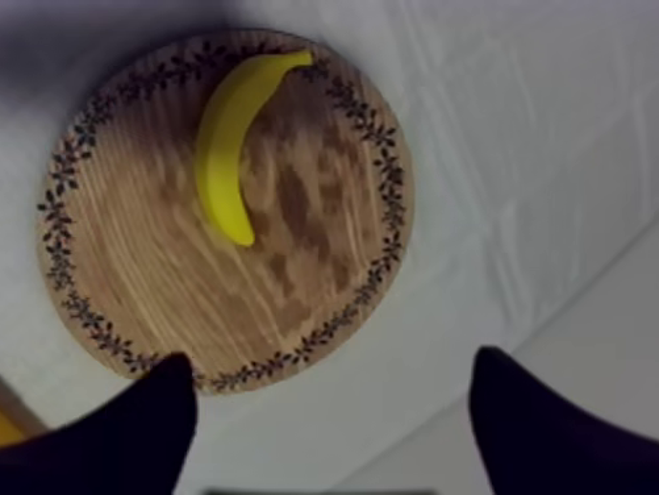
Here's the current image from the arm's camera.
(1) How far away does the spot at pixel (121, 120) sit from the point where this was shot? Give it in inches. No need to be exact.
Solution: 12
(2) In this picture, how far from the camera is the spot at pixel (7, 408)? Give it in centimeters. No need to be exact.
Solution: 37
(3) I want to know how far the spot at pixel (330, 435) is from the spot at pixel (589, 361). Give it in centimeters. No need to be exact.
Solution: 32
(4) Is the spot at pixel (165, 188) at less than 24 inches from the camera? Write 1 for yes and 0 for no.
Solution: 1
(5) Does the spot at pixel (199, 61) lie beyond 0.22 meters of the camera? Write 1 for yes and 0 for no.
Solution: 1
